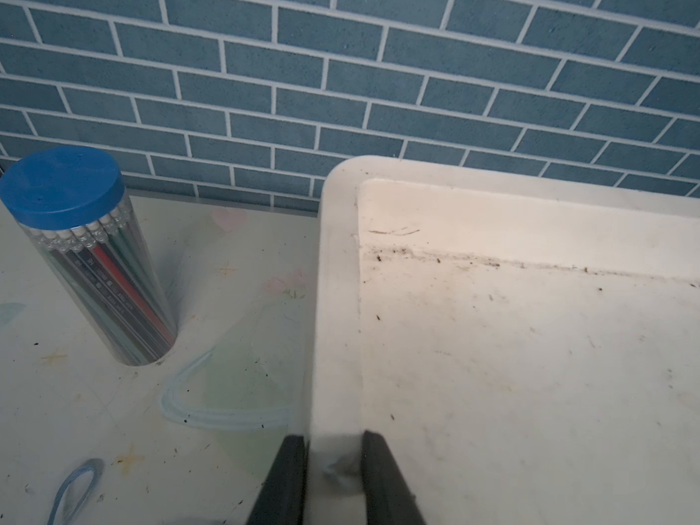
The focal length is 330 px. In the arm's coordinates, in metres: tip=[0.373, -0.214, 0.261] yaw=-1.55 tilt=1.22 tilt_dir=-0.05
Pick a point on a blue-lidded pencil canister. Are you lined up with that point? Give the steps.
Blue-lidded pencil canister: at (61, 189)
Where the gripper would land if lowered straight down: (331, 439)
Offset right in the picture ≈ -0.165 m
Offset up in the picture ≈ 0.147 m
Picture right, in the arm's axes = (cos(yaw), sin(yaw)) = (cos(-1.55), sin(-1.55)) = (0.021, -1.000)
Picture up, in the arm's axes = (-sin(yaw), cos(yaw)) = (1.000, 0.021)
Move = offset right * picture right + offset up * picture up = -0.165 * (0.021, -1.000) + 0.147 * (1.000, 0.021) = (0.144, 0.168) m
New position = tip + move = (0.373, -0.214) + (0.144, 0.168) = (0.517, -0.046) m
Distance to move = sqrt(0.144^2 + 0.168^2) = 0.221 m
Lined up (within 0.02 m)? 0.221 >= 0.02, so no
